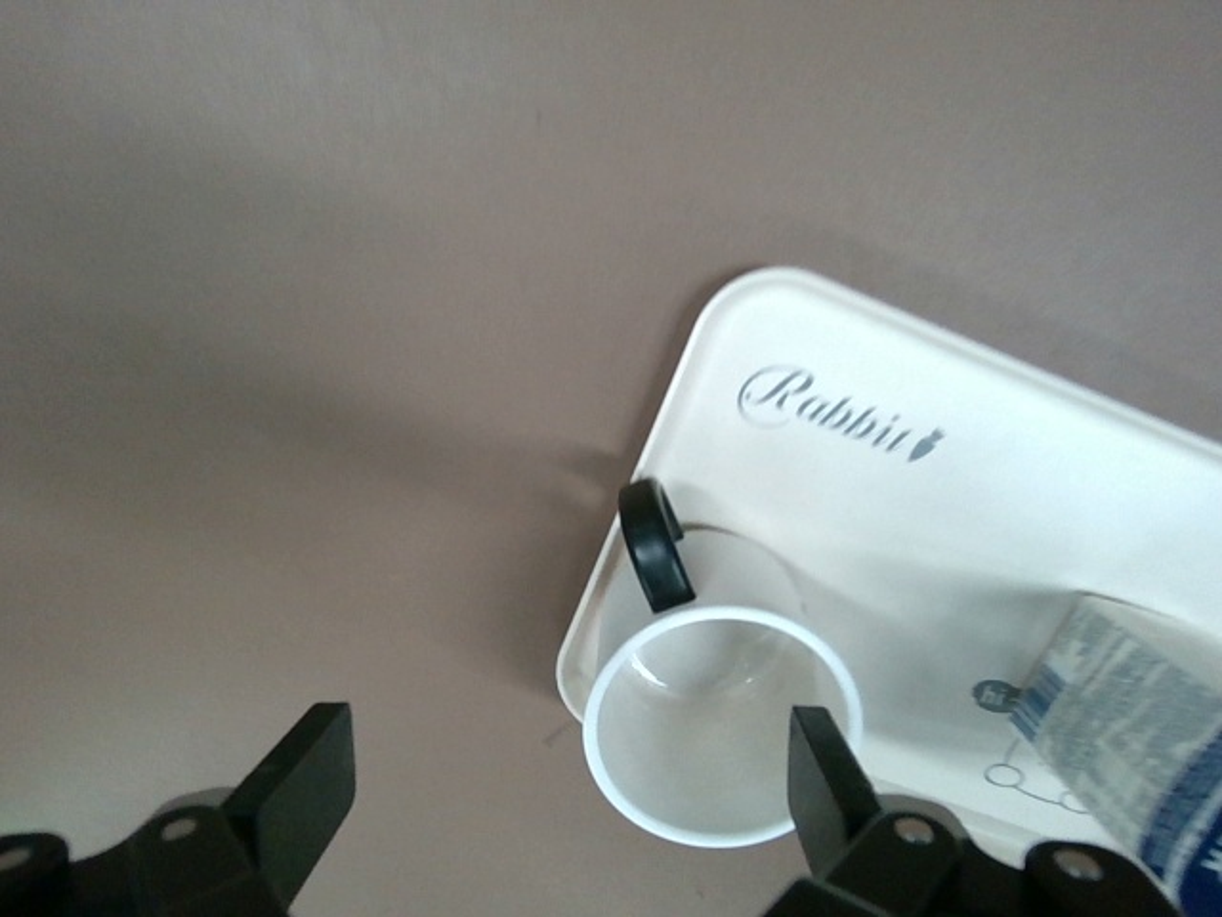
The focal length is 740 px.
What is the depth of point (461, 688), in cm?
34.9
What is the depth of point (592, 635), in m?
0.334
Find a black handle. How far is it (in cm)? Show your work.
Location: (652, 526)
Edges: (635, 482), (676, 605)
Size in pixels = √((676 - 635)² + (605 - 482)²) = 130 px
True size ≈ 4.6 cm
Distance from the camera = focal length · true size / size in pixels = 740 · 4.6 / 130 = 26.2 cm
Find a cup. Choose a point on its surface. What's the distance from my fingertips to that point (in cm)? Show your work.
Where the fingertips would meet: at (570, 746), depth ≈ 16.4 cm
Cup: at (701, 679), depth ≈ 33.9 cm
Ahead = object depth - fingertip depth = 33.9 - 16.4 = 17.5 cm
Right of the fingertips ≈ 4.9 cm
Down from the fingertips ≈ 3.5 cm
Straight-line distance = √(ahead² + right² + down²) = √(17.5² + 4.9² + 3.5²) = 18.5 cm
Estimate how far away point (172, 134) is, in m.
0.284
